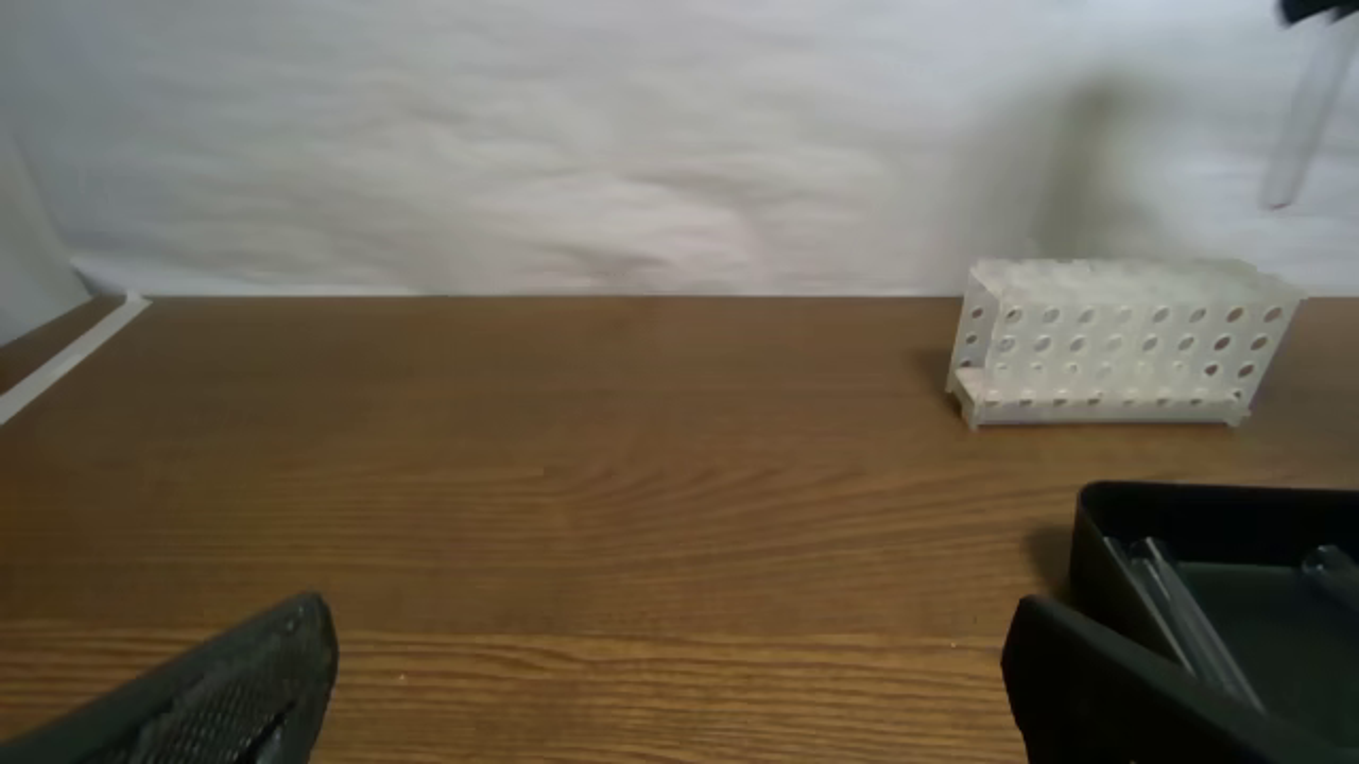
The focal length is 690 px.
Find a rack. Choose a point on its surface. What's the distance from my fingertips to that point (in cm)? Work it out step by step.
Where the fingertips would meet: at (666, 638), depth ~ 9.6 cm
Rack: at (1115, 342), depth ~ 42.6 cm
Ahead = object depth - fingertip depth = 42.6 - 9.6 = 33.0 cm
Right of the fingertips ~ 28.1 cm
Down from the fingertips ~ -6.1 cm
Distance = sqrt(ahead**2 + right**2 + down**2) = sqrt(33.0**2 + 28.1**2 + (-6.1)**2) = 43.8 cm
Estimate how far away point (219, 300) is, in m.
0.656
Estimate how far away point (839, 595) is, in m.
0.329
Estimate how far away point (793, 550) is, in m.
0.355
